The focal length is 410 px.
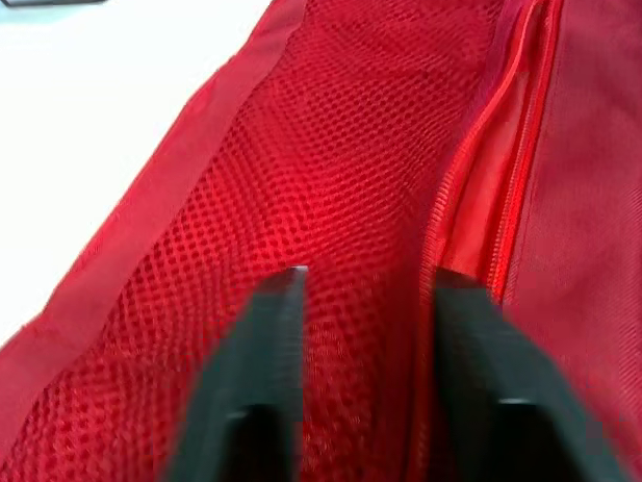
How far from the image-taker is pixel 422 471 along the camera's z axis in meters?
0.07

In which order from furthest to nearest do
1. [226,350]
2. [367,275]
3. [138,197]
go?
[138,197]
[367,275]
[226,350]

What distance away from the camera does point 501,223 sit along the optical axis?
4.06 inches

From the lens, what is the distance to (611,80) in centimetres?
13.1

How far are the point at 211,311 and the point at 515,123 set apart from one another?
0.10 meters

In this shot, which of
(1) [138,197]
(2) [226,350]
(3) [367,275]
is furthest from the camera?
(1) [138,197]

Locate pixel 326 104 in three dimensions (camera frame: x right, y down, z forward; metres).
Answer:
(0.002, -0.047, 0.141)

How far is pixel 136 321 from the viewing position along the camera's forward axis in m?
0.11

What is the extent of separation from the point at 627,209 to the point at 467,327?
0.239ft

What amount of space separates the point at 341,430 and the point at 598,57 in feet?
0.47

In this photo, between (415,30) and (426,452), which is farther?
(415,30)

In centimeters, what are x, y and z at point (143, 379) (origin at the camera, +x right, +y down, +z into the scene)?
(-4.2, 3.3, 9.6)

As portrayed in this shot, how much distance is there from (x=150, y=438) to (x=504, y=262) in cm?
8.9

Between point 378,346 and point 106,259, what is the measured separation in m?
0.09

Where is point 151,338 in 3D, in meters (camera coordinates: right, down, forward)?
(-0.043, 0.025, 0.103)

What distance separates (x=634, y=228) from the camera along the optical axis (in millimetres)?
104

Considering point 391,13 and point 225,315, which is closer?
point 225,315

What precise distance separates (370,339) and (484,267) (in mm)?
34

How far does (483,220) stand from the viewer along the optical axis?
0.11m

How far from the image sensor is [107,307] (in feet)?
0.36

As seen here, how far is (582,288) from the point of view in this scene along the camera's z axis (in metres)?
0.10

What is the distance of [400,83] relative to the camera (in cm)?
14.0
